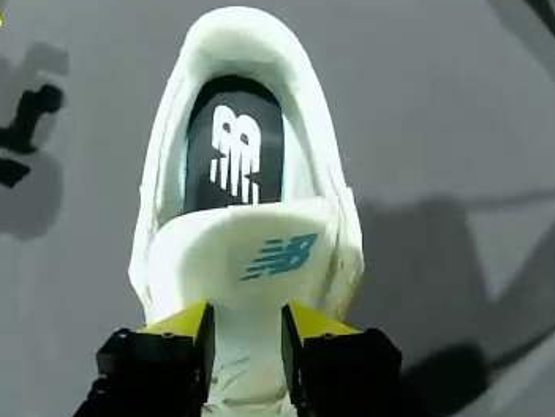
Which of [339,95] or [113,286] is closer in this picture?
[113,286]

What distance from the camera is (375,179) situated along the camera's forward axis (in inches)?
9.22

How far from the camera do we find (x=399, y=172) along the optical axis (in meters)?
0.23

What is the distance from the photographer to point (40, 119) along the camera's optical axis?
22.7cm

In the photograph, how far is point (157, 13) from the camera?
24.0 centimetres

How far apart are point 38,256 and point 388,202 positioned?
27.2 cm

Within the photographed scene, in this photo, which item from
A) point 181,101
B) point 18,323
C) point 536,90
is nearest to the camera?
point 181,101

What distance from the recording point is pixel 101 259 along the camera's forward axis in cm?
21.9

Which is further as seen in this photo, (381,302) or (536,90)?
(536,90)

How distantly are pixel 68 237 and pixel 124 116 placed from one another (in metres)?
0.10

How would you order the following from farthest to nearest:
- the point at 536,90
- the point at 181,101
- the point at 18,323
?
the point at 536,90 → the point at 18,323 → the point at 181,101

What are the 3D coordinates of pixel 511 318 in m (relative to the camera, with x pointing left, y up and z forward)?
(-0.203, -0.100, 0.228)

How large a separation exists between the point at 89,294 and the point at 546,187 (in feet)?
1.32

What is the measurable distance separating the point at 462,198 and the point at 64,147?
31.9 centimetres

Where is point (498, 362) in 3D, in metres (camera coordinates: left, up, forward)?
(-0.194, -0.139, 0.224)

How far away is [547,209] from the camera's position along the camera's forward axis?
0.24m

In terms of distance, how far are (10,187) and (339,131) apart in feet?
0.91

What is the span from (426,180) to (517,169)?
103mm

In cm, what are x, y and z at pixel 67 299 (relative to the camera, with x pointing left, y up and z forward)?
(15.9, -7.3, 21.4)

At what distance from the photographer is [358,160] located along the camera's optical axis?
9.25 inches

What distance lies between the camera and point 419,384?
8.64 inches

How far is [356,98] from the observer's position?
0.787ft

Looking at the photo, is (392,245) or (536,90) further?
(536,90)
